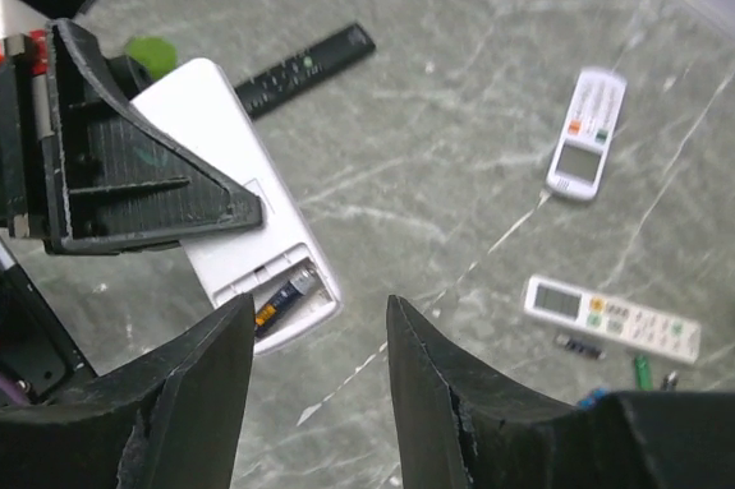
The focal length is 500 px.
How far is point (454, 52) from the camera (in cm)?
53.2
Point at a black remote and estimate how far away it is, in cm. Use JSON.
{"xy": [332, 55], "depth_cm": 51.3}
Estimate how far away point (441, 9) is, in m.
0.550
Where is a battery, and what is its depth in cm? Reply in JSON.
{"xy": [302, 285], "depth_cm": 21.9}
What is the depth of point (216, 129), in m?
0.226
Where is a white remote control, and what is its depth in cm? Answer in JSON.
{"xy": [579, 157], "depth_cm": 47.3}
